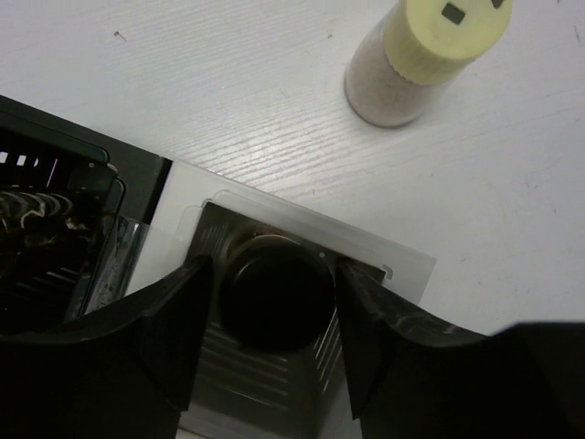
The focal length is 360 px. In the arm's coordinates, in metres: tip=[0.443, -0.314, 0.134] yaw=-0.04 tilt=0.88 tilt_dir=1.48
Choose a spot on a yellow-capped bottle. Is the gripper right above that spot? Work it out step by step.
Yellow-capped bottle: pixel (420, 55)
Going straight down, the gripper lands at: (272, 263)
Error right in the image ≈ 0.066 m
Error up in the image ≈ 0.093 m
Image right, in the arm's axes = (cos(yaw), sin(yaw)) = (cos(-0.04), sin(-0.04)) = (0.999, -0.040)
Image up, in the arm's axes = (-sin(yaw), cos(yaw)) = (0.040, 0.999)
Move = error right × image right + error up × image up = 0.066 × (0.999, -0.040) + 0.093 × (0.040, 0.999) = (0.070, 0.090) m
Goal = tip + move = (0.443, -0.314) + (0.070, 0.090) = (0.513, -0.224) m
Length of the move = √(0.070² + 0.090²) = 0.114 m
Lined up (within 0.02 m)? 0.114 ≥ 0.02, so no
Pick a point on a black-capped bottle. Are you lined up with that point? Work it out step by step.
Black-capped bottle: pixel (274, 297)
Going straight down, the gripper lands at: (272, 263)
Error right in the image ≈ 0.000 m
Error up in the image ≈ -0.008 m
Image right, in the arm's axes = (cos(yaw), sin(yaw)) = (cos(-0.04), sin(-0.04)) = (0.999, -0.040)
Image up, in the arm's axes = (-sin(yaw), cos(yaw)) = (0.040, 0.999)
Move = error right × image right + error up × image up = 0.000 × (0.999, -0.040) + (-0.008) × (0.040, 0.999) = (0.000, -0.008) m
Goal = tip + move = (0.443, -0.314) + (0.000, -0.008) = (0.443, -0.322) m
Length of the move = √(0.000² + (-0.008)²) = 0.008 m
Lined up (within 0.02 m)? 0.008 < 0.02, so yes
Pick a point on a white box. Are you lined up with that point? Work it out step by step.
White box: pixel (402, 265)
Going straight down, the gripper lands at: (272, 263)
Error right in the image ≈ 0.048 m
Error up in the image ≈ 0.001 m
Image right, in the arm's axes = (cos(yaw), sin(yaw)) = (cos(-0.04), sin(-0.04)) = (0.999, -0.040)
Image up, in the arm's axes = (-sin(yaw), cos(yaw)) = (0.040, 0.999)
Move = error right × image right + error up × image up = 0.048 × (0.999, -0.040) + 0.001 × (0.040, 0.999) = (0.048, -0.001) m
Goal = tip + move = (0.443, -0.314) + (0.048, -0.001) = (0.491, -0.315) m
Length of the move = √(0.048² + (-0.001)²) = 0.048 m
Lined up (within 0.02 m)? 0.048 ≥ 0.02, so no
